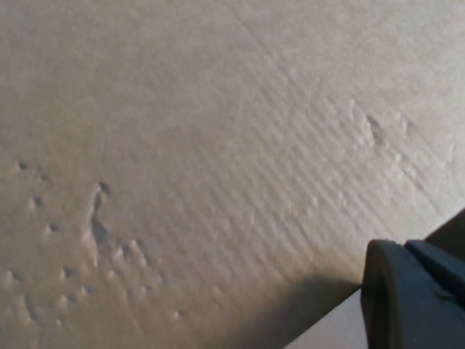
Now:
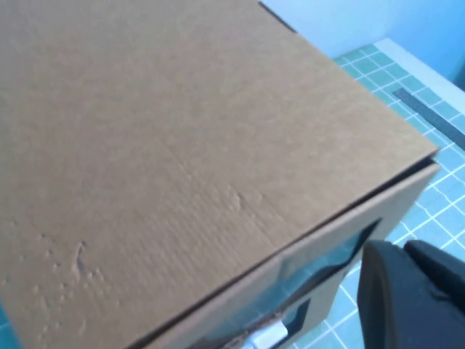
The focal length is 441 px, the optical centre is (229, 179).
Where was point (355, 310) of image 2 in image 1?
hidden
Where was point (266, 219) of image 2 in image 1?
[419, 165]
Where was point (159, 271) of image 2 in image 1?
[249, 251]
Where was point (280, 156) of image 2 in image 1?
[425, 58]
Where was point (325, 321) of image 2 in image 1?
hidden
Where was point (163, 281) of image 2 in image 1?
[258, 270]
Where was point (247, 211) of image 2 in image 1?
[386, 147]
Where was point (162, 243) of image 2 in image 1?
[249, 196]
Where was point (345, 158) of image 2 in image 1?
out of view
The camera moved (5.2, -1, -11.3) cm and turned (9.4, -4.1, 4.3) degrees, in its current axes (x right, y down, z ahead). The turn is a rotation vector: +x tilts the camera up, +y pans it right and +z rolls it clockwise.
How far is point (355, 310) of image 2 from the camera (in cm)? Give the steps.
In image 1: hidden, so can't triangulate
Depth ≈ 54.6 cm
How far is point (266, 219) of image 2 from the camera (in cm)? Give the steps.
In image 1: (419, 165)
Lens distortion: small
Without the rotation = (419, 165) rotated by (-9.4, 4.1, -4.3) degrees = (460, 222)
Shift in x = 460 - 266 = 194 px
Pixels from centre = 460 - 229 = 231 px
Depth = (focal length * move right - pixels from centre * move ahead) / shift = (441 * 5.2 - 231 * (-11.3)) / 194 = (2293.2 - (-2610.3)) / 194 = 4903.5 / 194 = 25.3 cm
